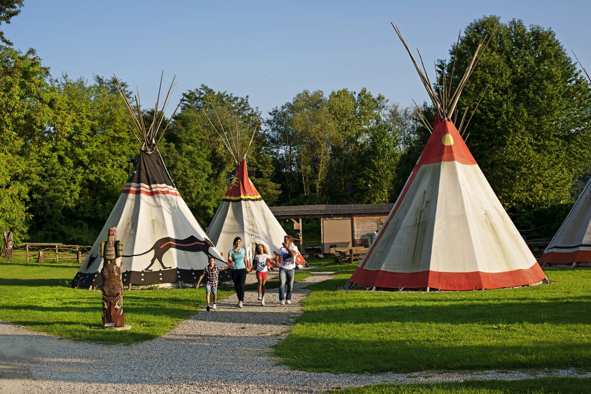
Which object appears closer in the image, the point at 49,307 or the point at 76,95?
the point at 49,307

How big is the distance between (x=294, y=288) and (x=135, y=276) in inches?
191

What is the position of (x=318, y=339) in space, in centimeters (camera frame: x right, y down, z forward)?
(36, 219, 869)

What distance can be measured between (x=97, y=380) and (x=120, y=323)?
12.1 ft

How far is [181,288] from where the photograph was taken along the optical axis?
56.9ft

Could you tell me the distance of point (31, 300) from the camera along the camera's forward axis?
14.2 meters

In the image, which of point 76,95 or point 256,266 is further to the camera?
point 76,95

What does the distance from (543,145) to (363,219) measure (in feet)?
38.4

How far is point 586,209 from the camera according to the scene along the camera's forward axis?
19.7m

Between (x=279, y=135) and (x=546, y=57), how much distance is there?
95.0 feet

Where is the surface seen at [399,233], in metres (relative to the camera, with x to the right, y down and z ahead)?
(2.72, 0.97, 14.81)

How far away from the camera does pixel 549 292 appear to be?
12758mm

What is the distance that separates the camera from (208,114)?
55125 millimetres

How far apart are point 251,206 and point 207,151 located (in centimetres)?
2688

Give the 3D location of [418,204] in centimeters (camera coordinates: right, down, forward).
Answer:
(330, 19, 1514)

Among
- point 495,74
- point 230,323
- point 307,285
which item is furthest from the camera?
point 495,74

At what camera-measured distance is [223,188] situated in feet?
165

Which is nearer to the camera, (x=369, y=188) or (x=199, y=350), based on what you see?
(x=199, y=350)

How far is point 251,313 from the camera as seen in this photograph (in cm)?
1202

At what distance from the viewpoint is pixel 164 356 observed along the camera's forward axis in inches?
316

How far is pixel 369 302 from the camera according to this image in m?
12.2

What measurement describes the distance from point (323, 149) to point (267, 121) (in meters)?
8.19

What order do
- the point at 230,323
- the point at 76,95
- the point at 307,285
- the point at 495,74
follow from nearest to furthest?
the point at 230,323, the point at 307,285, the point at 495,74, the point at 76,95
